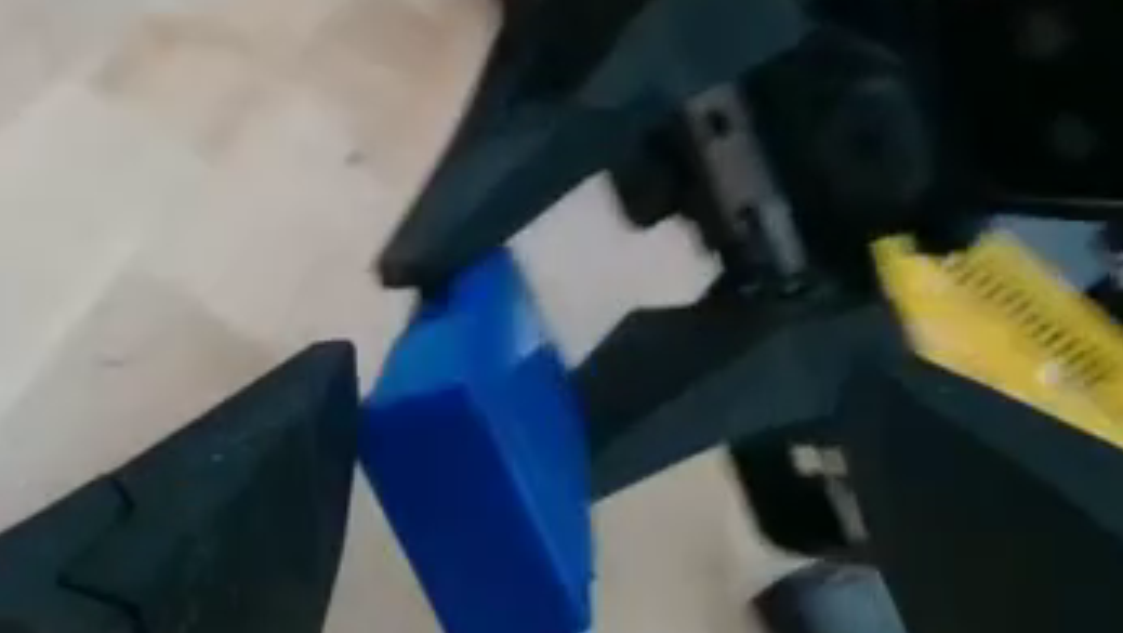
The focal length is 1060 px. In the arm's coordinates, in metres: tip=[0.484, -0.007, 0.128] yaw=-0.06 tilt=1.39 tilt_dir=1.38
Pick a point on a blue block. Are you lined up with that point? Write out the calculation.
Blue block: at (468, 430)
Going straight down, the gripper lands at: (537, 434)
Gap right in the image ~ -0.011 m
Gap up in the image ~ -0.008 m
Image right, in the arm's axes = (cos(yaw), sin(yaw)) = (cos(-0.06), sin(-0.06)) = (0.998, -0.060)
Image up, in the arm's axes = (-sin(yaw), cos(yaw)) = (0.060, 0.998)
Move = gap right * image right + gap up * image up = -0.011 * (0.998, -0.060) + (-0.008) * (0.060, 0.998) = (-0.011, -0.007) m
New position = tip + move = (0.484, -0.007) + (-0.011, -0.007) = (0.473, -0.014) m
Length of the move = sqrt((-0.011)**2 + (-0.007)**2) = 0.013 m
Lined up (within 0.02 m)? 0.013 < 0.02, so yes
